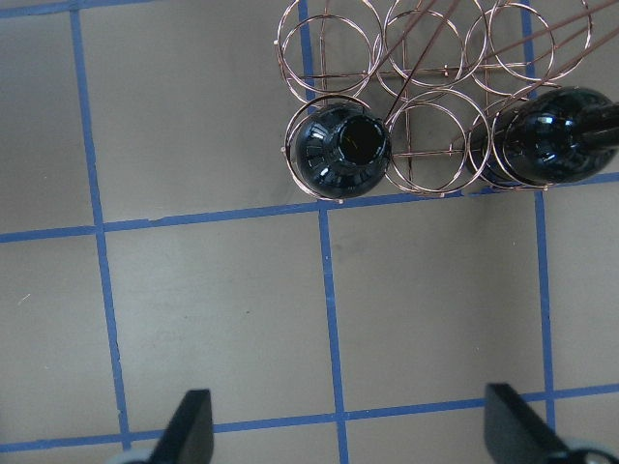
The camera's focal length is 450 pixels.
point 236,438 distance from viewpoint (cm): 50.6
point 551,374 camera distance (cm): 50.3
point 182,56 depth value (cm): 47.5
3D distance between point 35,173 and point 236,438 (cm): 36.7
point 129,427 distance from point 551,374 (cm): 48.1
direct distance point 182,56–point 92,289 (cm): 27.2
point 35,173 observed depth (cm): 48.3
